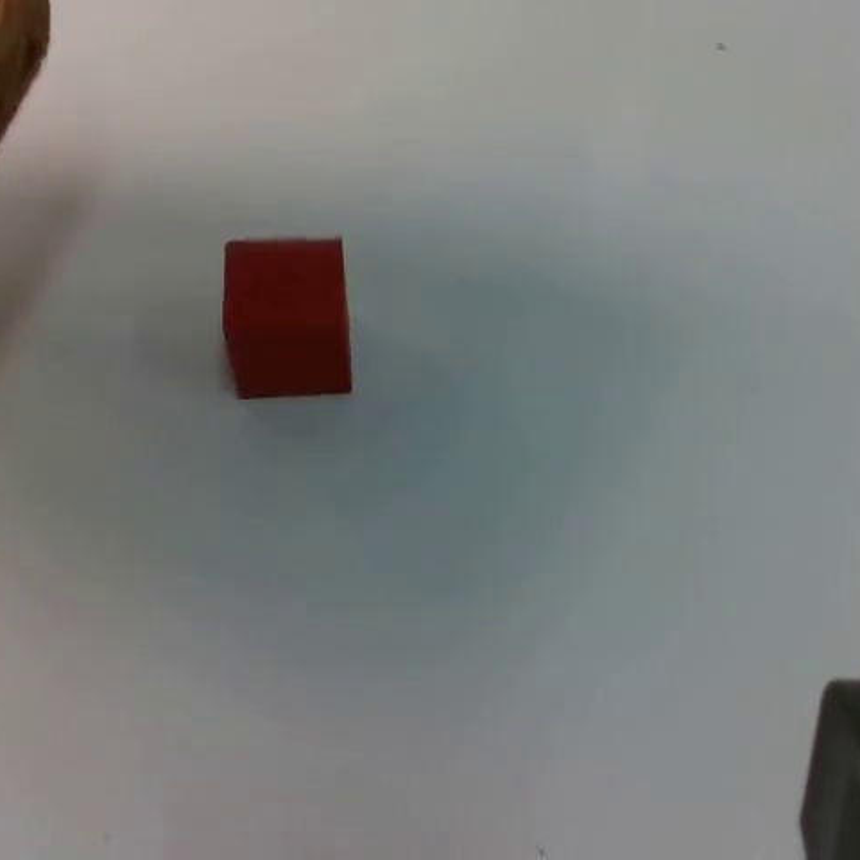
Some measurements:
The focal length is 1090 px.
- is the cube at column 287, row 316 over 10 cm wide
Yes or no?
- No.
